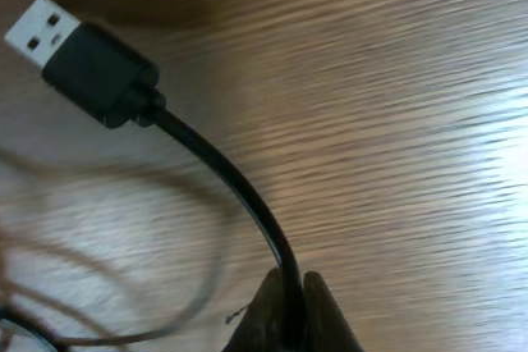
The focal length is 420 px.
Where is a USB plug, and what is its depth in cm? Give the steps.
Position in the image: (96, 71)
Opposite edges: (65, 96), (110, 34)
Size in pixels = sqrt((110 - 65)^2 + (96 - 34)^2) = 77 px
Physical size: about 1.5 cm
Depth = focal length * physical size / size in pixels = 420 * 1.5 / 77 = 8.2 cm
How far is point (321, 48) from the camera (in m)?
0.091
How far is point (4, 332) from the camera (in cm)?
14.4
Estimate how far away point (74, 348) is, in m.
0.146
